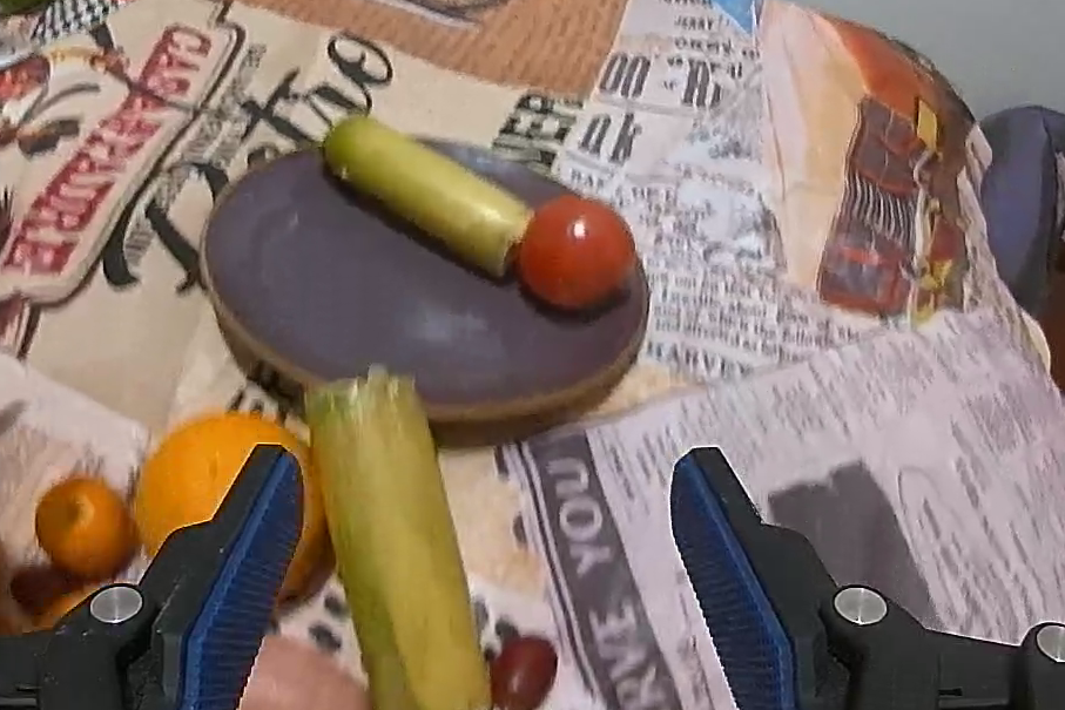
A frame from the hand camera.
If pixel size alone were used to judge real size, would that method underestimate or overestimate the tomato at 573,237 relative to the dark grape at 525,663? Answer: Underestimate.
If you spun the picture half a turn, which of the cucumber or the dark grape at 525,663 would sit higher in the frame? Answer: The dark grape.
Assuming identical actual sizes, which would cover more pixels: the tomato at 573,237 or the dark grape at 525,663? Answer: The dark grape.
